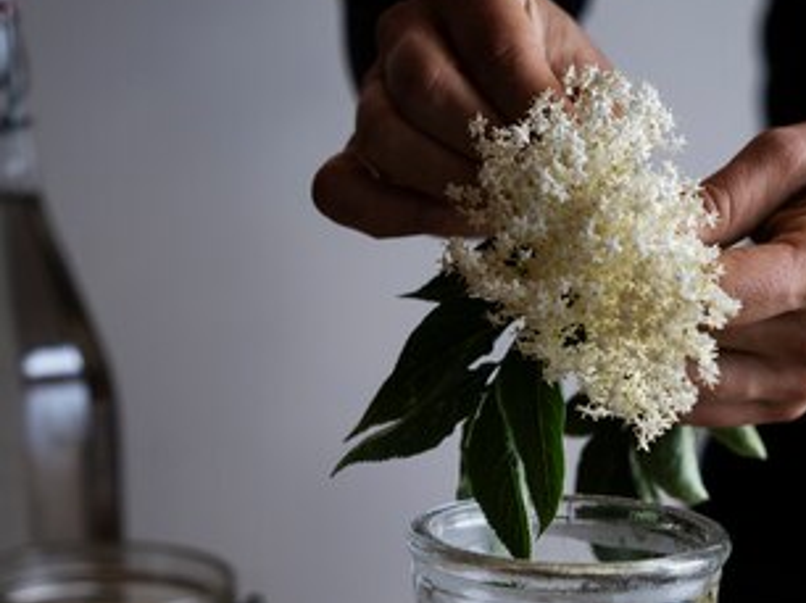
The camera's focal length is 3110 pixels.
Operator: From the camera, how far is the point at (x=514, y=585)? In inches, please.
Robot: about 33.8 in
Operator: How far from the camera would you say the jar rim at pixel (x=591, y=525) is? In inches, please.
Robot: about 35.8 in
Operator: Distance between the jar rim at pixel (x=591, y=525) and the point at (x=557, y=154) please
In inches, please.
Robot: about 5.3 in
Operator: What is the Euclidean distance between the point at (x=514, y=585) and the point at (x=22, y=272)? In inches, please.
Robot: about 19.2 in
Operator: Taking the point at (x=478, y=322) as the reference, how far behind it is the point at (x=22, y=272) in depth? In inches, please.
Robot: about 16.8 in
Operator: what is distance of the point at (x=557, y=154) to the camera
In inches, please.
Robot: about 31.9 in
